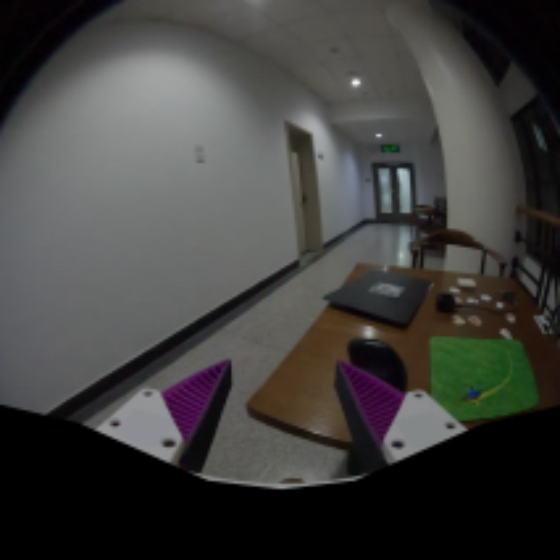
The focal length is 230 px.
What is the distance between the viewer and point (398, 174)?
5.40 metres

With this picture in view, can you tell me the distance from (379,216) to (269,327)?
18.743 feet

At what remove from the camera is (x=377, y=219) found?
6244mm

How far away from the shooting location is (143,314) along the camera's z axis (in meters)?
1.38

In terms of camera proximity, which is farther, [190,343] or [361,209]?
[361,209]

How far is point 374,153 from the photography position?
5.54 meters

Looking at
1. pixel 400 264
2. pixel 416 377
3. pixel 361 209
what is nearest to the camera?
pixel 416 377

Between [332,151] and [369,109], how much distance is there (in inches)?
49.20

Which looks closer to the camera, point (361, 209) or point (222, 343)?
point (222, 343)

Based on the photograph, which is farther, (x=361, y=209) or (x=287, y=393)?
(x=361, y=209)

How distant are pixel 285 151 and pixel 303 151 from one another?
89.1 centimetres

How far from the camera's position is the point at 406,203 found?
5572mm

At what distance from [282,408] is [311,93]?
4.43 meters

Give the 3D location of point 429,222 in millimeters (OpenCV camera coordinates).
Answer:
(2835, -1100, 3584)

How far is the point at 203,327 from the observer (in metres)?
1.89

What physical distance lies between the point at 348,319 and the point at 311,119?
12.423 feet

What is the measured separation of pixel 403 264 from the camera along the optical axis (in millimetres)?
2926

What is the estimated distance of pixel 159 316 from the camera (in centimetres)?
149.6

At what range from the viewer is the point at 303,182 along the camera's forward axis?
354.4 centimetres

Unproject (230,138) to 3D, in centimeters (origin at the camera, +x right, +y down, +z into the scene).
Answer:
(-46.4, -131.3, 180.0)

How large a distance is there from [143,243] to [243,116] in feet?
5.22

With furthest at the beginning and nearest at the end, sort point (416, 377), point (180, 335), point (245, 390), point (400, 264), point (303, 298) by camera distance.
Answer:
point (400, 264) > point (303, 298) > point (180, 335) > point (245, 390) > point (416, 377)

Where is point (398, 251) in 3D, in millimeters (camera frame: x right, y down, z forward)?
(2023, -498, 3556)
